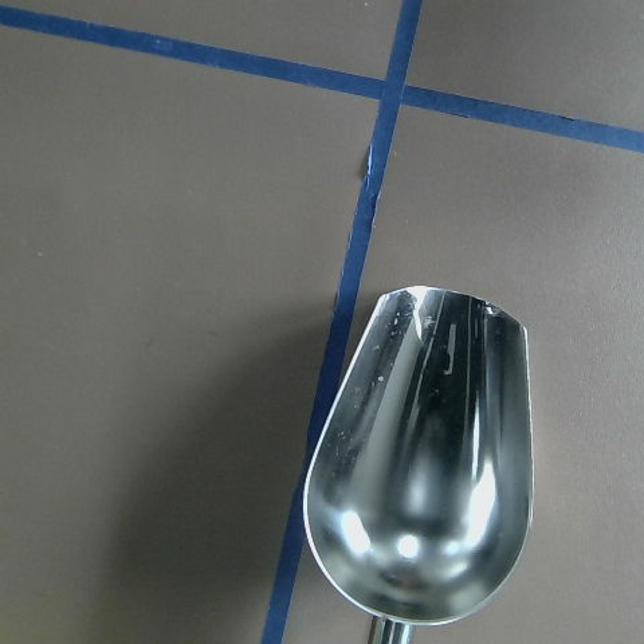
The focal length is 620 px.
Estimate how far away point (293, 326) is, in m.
0.308
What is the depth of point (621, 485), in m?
0.303
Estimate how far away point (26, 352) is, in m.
0.312
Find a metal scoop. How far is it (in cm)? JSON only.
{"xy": [420, 479], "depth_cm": 28.0}
